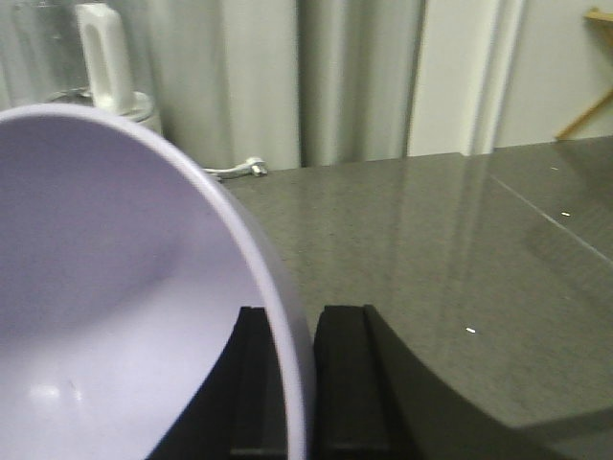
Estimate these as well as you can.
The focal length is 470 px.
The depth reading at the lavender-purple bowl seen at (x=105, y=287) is 157 millimeters.
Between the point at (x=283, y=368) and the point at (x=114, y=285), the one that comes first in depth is the point at (x=283, y=368).
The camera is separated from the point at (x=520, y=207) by 815 millimeters.
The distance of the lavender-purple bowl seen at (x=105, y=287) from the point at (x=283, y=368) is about 98 millimeters.
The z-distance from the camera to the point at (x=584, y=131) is 1079 millimeters.
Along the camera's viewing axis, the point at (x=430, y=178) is 913 millimeters out.
